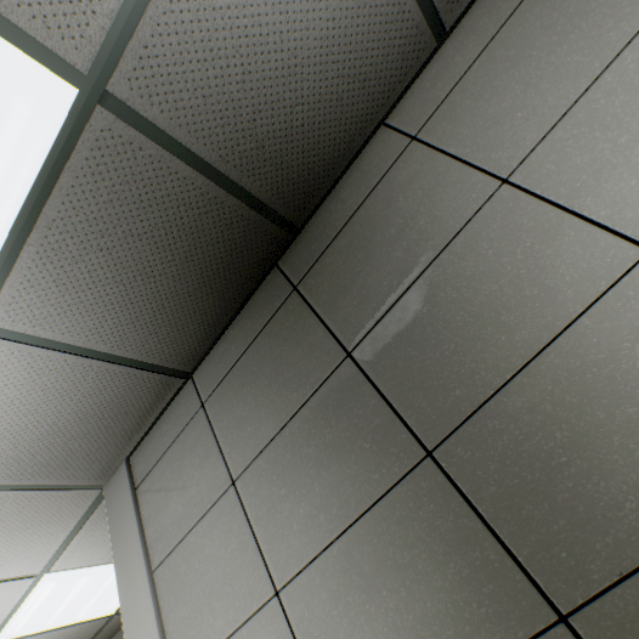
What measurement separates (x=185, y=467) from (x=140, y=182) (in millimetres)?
1392

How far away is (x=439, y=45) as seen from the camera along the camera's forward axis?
174 cm

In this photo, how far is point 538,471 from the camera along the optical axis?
41.3 inches

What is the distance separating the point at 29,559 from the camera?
2444mm

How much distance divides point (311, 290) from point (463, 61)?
1.11m

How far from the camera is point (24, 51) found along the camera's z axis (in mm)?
1114

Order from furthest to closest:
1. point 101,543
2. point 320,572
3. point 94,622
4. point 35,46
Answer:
1. point 94,622
2. point 101,543
3. point 320,572
4. point 35,46

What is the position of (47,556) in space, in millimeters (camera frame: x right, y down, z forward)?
(-1879, 1644, 2524)

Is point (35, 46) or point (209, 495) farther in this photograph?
point (209, 495)

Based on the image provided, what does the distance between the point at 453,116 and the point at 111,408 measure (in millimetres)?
2127

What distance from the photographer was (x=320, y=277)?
5.86 feet

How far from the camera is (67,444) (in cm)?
202

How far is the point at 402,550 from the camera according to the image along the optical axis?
1191mm

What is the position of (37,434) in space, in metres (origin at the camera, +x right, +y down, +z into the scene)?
(-1.44, 0.59, 1.88)

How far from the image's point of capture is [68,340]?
167 centimetres

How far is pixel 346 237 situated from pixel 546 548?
4.27ft

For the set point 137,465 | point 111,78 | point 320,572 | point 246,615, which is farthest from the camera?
point 137,465

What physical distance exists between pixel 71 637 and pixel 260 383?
3752 mm

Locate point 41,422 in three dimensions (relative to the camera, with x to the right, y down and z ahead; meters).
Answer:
(-1.39, 0.51, 1.85)

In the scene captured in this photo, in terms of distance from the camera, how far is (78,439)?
2.03 meters

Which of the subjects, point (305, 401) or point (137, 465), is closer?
point (305, 401)

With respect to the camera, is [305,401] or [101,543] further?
[101,543]

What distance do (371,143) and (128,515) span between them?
92.6 inches
